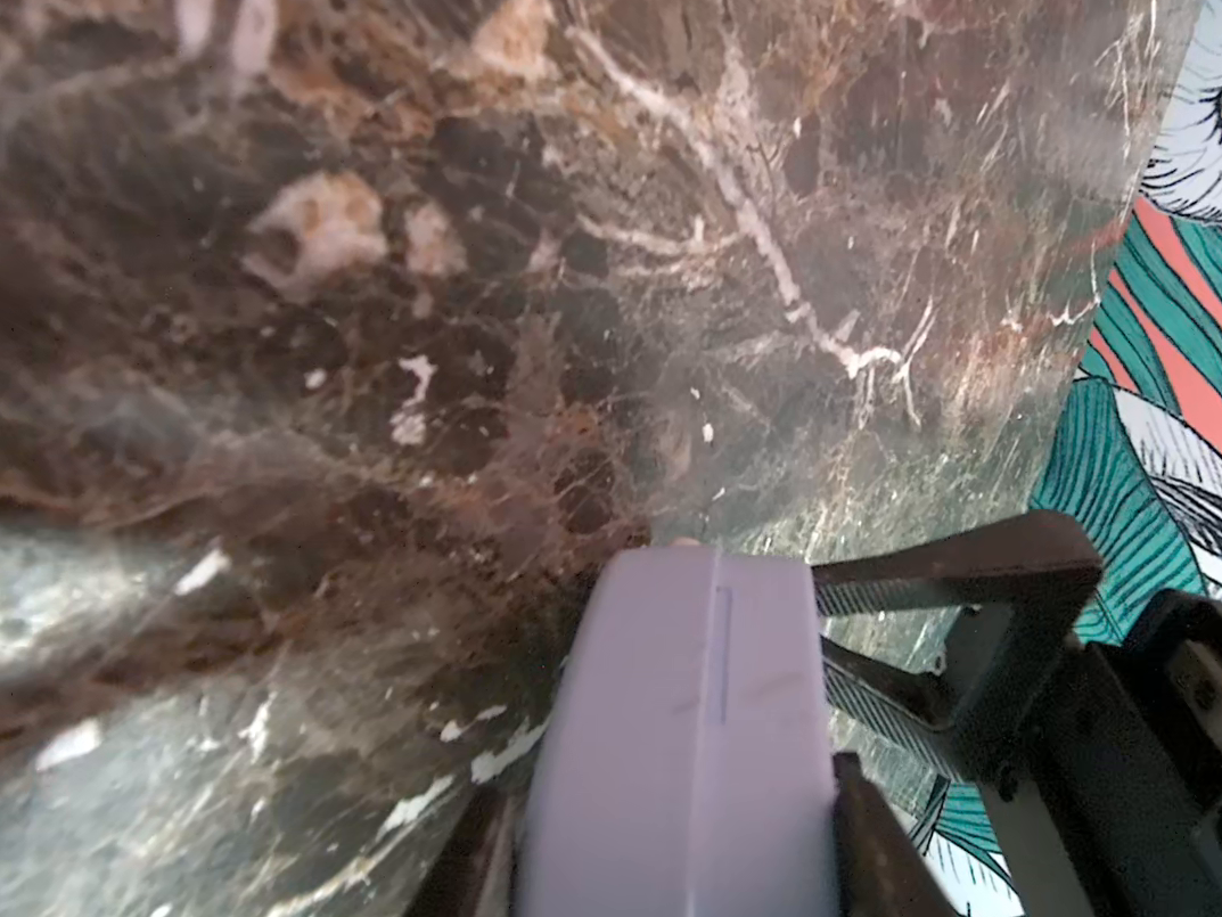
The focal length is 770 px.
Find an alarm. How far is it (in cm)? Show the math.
Location: (663, 789)
Opposite edges: (523, 819), (830, 819)
Apparent size = 830 - 523 = 307 px
True size ~ 3.7 cm
Depth = focal length * true size / apparent size = 770 * 3.7 / 307 = 9.3 cm
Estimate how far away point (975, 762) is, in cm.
18.8
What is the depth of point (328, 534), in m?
0.101
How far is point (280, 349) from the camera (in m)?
0.089
